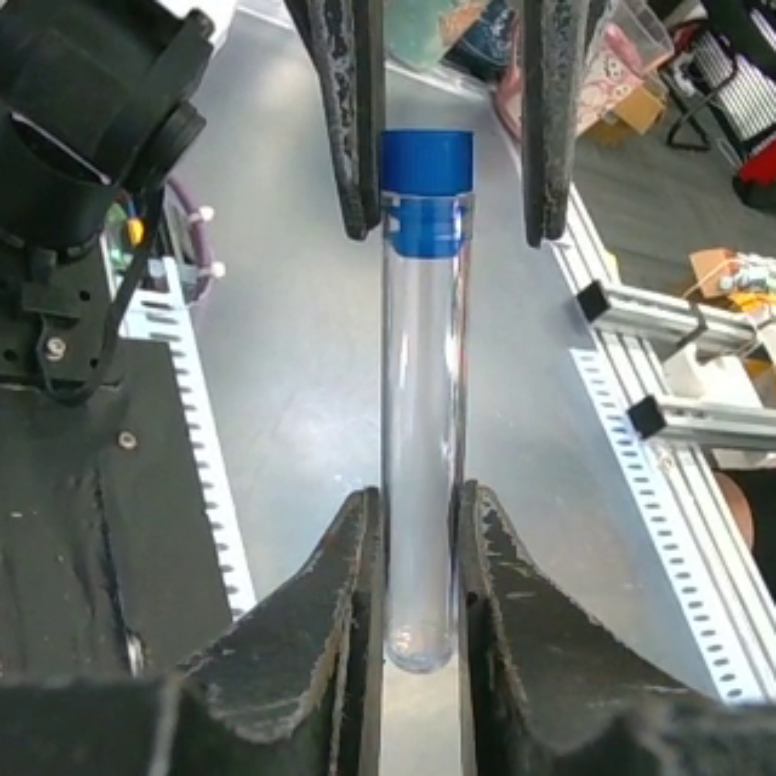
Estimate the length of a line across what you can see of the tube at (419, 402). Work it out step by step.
Real size: about 1.1 cm
Endpoints: (384, 402), (464, 402)
Size in the image = 464 - 384 = 80 px
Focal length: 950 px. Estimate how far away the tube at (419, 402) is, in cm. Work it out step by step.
Depth = focal length * real size / size in the image = 950 * 1.1 / 80 = 13.1 cm
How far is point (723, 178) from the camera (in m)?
3.98
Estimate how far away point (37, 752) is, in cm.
3.2
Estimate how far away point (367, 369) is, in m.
0.59
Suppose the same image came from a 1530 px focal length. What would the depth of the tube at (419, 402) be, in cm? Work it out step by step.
Depth = focal length * real size / size in the image = 1530 * 1.1 / 80 = 21.0 cm
